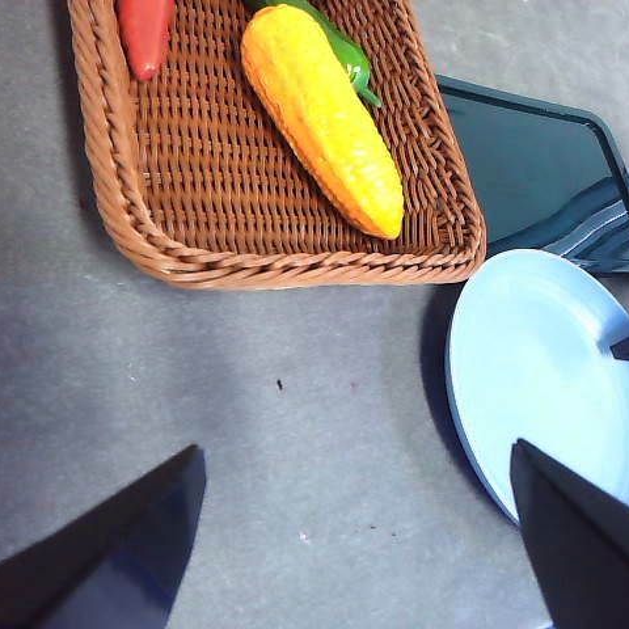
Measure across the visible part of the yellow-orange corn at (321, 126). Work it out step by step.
Real size: about 4.4 cm
Endpoints: (291, 144), (362, 104)
Apparent size = sqrt((362 - 291)^2 + (144 - 104)^2) = 81 px
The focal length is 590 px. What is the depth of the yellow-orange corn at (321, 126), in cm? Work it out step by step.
Depth = focal length * real size / apparent size = 590 * 4.4 / 81 = 32.0 cm
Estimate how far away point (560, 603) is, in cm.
10.0
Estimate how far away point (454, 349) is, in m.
0.343
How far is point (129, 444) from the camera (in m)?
0.254
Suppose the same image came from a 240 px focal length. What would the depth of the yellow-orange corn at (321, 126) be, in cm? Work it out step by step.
Depth = focal length * real size / apparent size = 240 * 4.4 / 81 = 13.0 cm
